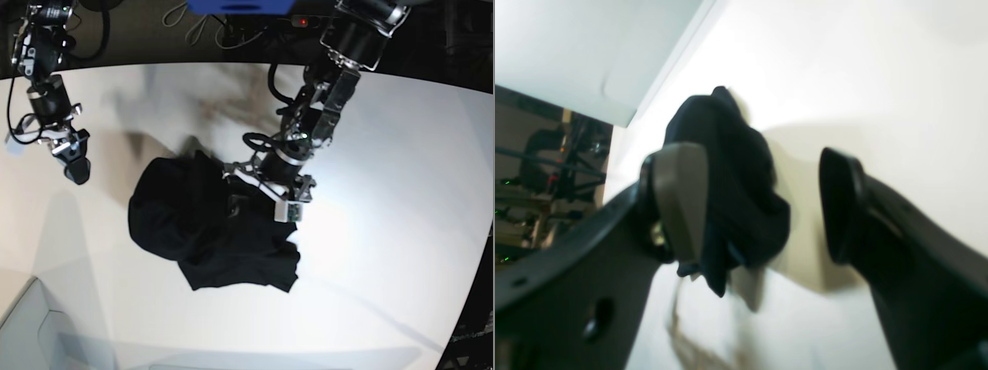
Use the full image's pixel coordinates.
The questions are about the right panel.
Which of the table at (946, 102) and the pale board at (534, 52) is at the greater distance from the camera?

I'd go with the pale board.

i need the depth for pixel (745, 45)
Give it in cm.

I'd estimate 42.8 centimetres.

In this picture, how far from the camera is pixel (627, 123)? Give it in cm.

86.3 centimetres.

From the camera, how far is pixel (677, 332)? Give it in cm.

Somewhere near 37.1 centimetres.

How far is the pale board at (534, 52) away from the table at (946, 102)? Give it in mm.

Around 800 millimetres.

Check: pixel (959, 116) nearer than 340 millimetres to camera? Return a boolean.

True

